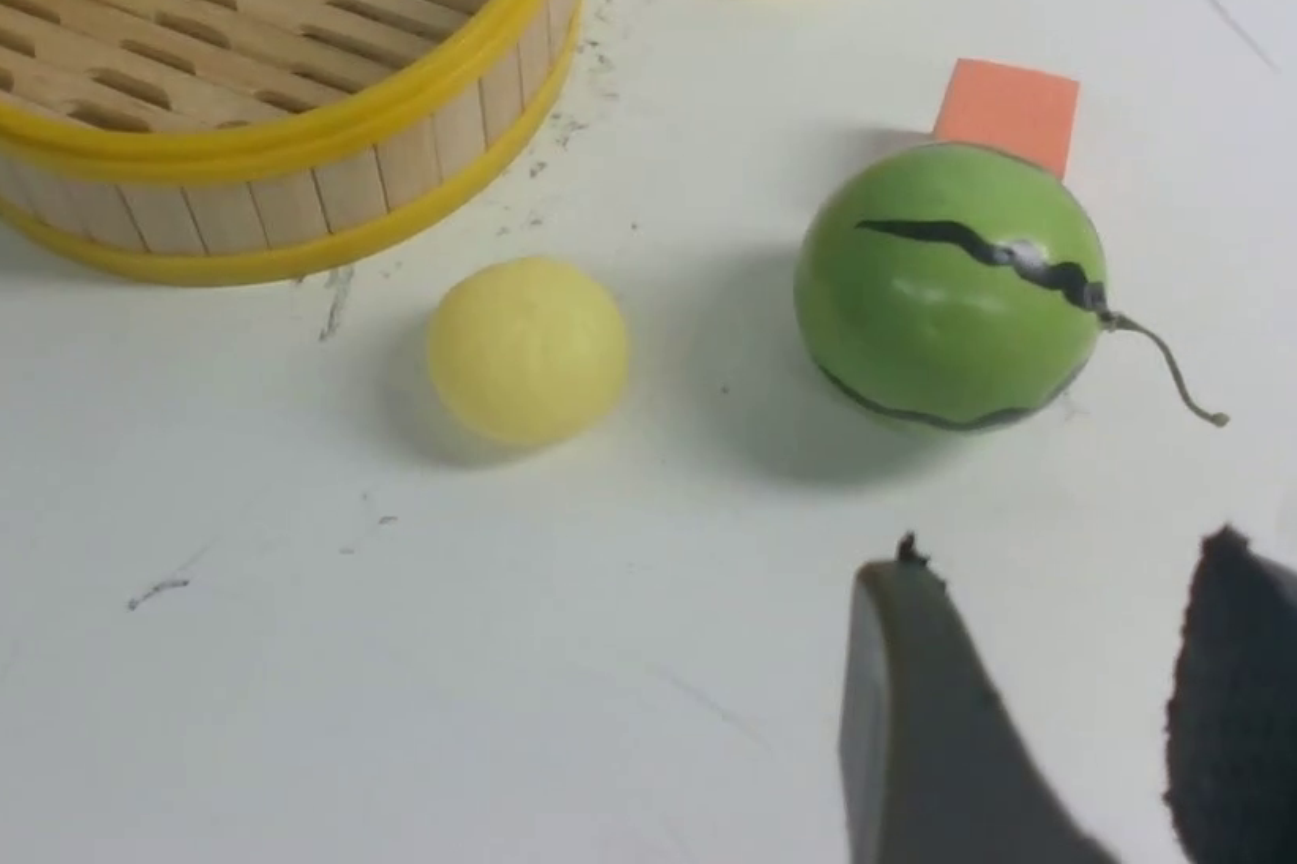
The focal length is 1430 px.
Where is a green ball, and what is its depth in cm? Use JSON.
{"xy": [951, 308], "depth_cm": 33.6}
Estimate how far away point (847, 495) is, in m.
0.384
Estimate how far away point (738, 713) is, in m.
0.356
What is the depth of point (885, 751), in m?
0.089
